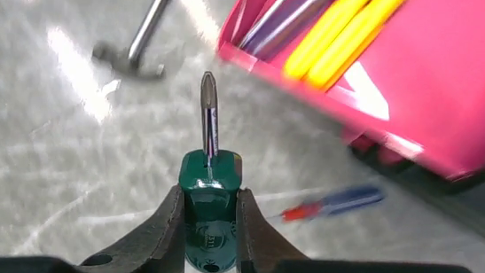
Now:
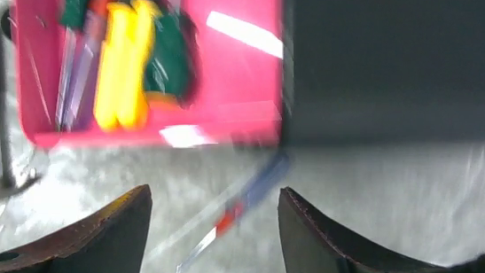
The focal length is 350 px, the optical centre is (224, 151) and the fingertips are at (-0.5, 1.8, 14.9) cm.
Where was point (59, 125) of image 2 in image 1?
[244, 44]
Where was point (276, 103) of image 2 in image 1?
[464, 162]
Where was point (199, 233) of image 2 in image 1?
[267, 207]
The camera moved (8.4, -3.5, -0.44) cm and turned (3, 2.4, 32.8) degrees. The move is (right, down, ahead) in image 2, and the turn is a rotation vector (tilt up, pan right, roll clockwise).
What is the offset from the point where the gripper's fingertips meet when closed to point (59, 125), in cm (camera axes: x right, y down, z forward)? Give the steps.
Match in image 1: (244, 44)
Lens distortion: small
Corrected for the turn = (244, 44) rotated by (-3, -2.4, -32.8) degrees = (175, 73)
Disparity in x = 175 - 59 = 116 px
Pixels from centre = 175 - 224 = -49 px
Depth = (focal length * move right - pixels from centre * move ahead) / disparity = (350 * 8.4 - (-49) * (-0.44)) / 116 = (2940 - 21.56) / 116 = 2918.44 / 116 = 25.2 cm
Right of the camera = (x - centre x) * depth / focal length = (59 - 224) * 25.2 / 350 = -11.9 cm
Down from the camera = (y - centre y) * depth / focal length = (125 - 151) * 25.2 / 350 = -1.9 cm
Offset = (right, down, depth) - fingertips = (-11.9, -1.9, 25.2) - (-0.5, 1.8, 14.9) = (-11.4, -3.7, 10.3) cm
Between the fingers? no
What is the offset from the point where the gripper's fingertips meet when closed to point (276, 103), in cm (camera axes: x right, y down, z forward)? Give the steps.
Match in image 1: (464, 162)
Lens distortion: small
Corrected for the turn = (464, 162) rotated by (-3, -2.4, -32.8) degrees = (416, 55)
Disparity in x = 416 - 276 = 140 px
Pixels from centre = 416 - 224 = 192 px
Depth = (focal length * move right - pixels from centre * move ahead) / disparity = (350 * 8.4 - 192 * (-0.44)) / 140 = (2940 - (-84.48)) / 140 = 3024.48 / 140 = 21.6 cm
Right of the camera = (x - centre x) * depth / focal length = (276 - 224) * 21.6 / 350 = 3.2 cm
Down from the camera = (y - centre y) * depth / focal length = (103 - 151) * 21.6 / 350 = -3.0 cm
Offset = (right, down, depth) - fingertips = (3.2, -3.0, 21.6) - (-0.5, 1.8, 14.9) = (3.7, -4.8, 6.7) cm
Between the fingers? no
